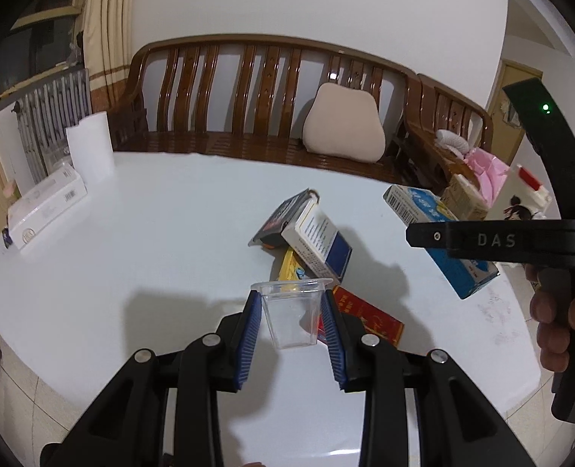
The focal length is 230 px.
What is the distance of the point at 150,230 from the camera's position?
27.8 cm

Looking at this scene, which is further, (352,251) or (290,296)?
(352,251)

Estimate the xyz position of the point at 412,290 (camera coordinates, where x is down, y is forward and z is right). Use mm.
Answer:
(74, 263, 163)

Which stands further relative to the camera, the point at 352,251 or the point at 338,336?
the point at 352,251

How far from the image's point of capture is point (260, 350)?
0.193 meters

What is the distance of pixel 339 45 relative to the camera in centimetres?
93.2

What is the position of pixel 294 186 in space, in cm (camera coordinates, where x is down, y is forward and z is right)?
(-8.3, 40.1, 1.2)

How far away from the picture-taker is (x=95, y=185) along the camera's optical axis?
334 millimetres

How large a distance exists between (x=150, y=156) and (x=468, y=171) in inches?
43.29

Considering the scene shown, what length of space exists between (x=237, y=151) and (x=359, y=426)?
3.469 ft

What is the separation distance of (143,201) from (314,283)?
32.5 centimetres

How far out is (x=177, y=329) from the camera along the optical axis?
0.192 metres

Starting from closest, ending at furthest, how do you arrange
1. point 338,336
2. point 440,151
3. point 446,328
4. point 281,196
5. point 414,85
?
point 338,336, point 446,328, point 281,196, point 440,151, point 414,85

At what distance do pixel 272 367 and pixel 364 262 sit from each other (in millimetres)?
178

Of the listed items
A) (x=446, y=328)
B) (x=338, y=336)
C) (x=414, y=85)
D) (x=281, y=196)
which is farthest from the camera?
(x=414, y=85)

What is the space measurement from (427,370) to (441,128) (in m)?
1.551

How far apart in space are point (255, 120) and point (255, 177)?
0.871 meters

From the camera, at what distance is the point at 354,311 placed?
210mm

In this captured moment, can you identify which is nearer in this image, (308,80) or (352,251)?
(352,251)

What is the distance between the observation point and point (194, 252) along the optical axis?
0.264 metres

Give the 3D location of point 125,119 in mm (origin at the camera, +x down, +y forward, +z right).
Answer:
(-640, 941, -902)

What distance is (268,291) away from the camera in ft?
0.405

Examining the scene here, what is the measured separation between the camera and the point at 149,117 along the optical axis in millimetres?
1133
